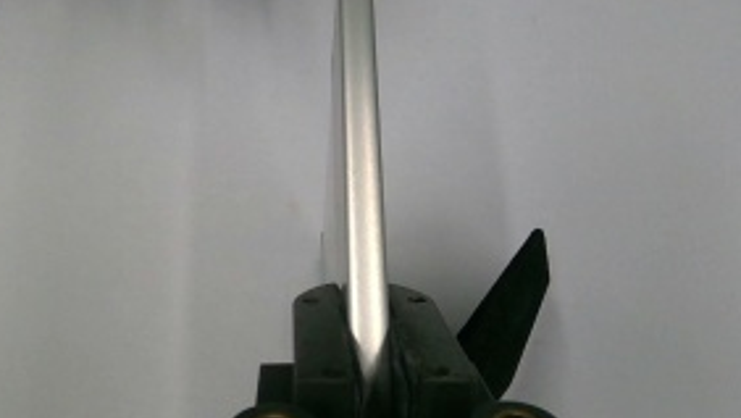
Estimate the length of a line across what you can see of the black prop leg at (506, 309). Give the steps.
Physical span ≈ 2.3 cm
Opposite edges: (482, 300), (534, 320)
Span in pixels = √((534 − 482)² + (320 − 300)²) = 56 px
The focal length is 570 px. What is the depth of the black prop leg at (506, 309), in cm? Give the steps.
Depth = focal length × physical span / span in pixels = 570 × 2.3 / 56 = 23.4 cm
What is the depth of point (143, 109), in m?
0.28
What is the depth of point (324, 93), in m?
0.28
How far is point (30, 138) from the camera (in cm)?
28.8
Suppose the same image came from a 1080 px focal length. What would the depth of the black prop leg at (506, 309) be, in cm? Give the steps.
Depth = focal length × physical span / span in pixels = 1080 × 2.3 / 56 = 44.4 cm
